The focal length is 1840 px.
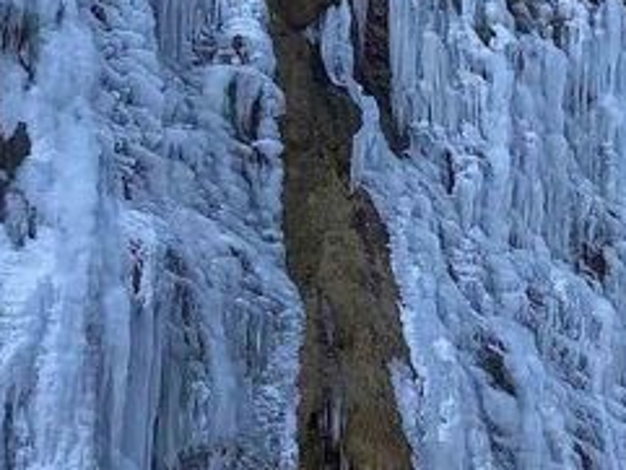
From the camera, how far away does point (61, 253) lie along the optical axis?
515 inches

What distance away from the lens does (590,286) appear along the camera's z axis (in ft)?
62.5

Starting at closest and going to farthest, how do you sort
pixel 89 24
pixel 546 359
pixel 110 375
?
pixel 110 375 < pixel 89 24 < pixel 546 359

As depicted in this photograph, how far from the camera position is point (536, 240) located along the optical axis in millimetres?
18730

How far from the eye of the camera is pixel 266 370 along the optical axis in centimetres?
1483

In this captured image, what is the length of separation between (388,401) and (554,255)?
417 cm

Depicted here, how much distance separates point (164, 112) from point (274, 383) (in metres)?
2.51

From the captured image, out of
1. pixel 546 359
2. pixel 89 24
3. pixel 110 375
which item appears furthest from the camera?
pixel 546 359

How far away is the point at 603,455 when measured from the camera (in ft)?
57.4

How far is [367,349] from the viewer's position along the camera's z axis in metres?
15.5

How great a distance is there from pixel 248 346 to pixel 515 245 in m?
4.56

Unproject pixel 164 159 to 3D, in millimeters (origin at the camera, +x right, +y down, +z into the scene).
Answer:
(-1221, -620, 15177)

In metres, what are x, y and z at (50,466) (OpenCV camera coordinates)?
(-1.74, 1.53, 12.11)

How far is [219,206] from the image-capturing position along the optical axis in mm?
15465

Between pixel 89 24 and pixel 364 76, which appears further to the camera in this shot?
pixel 364 76

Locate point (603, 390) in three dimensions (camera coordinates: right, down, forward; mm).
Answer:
(2895, 1552, 18322)

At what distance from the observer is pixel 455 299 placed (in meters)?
17.0

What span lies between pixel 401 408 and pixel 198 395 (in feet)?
6.77

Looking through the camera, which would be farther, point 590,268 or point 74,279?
point 590,268

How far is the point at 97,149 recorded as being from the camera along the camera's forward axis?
14087 millimetres

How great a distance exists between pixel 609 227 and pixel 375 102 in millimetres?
3324

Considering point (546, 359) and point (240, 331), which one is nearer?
point (240, 331)

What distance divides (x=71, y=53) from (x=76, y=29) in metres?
0.28
